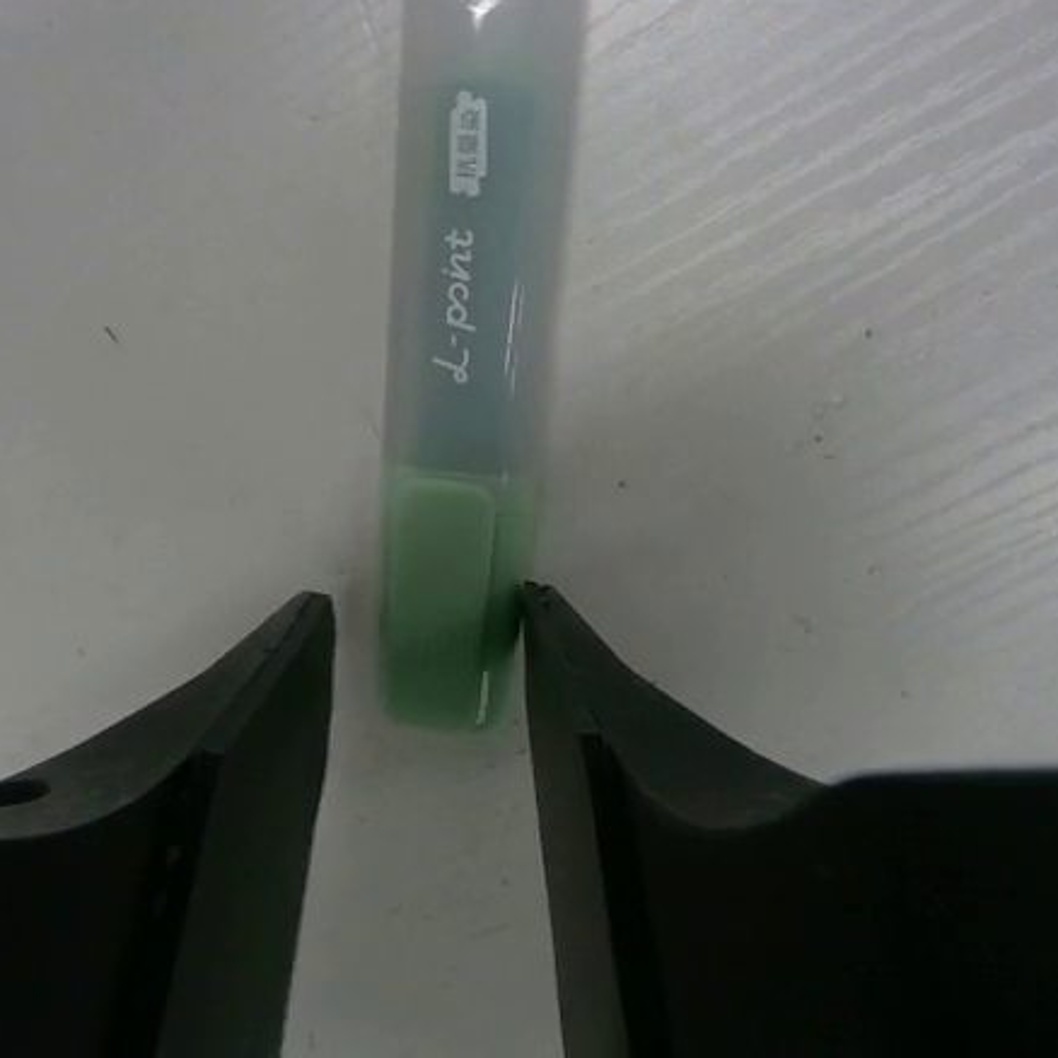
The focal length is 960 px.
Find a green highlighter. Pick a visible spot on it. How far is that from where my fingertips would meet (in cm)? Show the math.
Where the fingertips would meet: pixel (427, 609), depth ~ 14.9 cm
Green highlighter: pixel (491, 8), depth ~ 13.0 cm
Ahead = object depth - fingertip depth = 13.0 - 14.9 = -1.9 cm
Right of the fingertips ~ 0.9 cm
Down from the fingertips ~ -8.4 cm
Total distance = sqrt(ahead**2 + right**2 + down**2) = sqrt((-1.9)**2 + 0.9**2 + (-8.4)**2) = 8.7 cm
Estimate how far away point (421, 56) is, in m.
0.13
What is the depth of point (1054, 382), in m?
0.13
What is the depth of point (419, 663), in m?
0.16
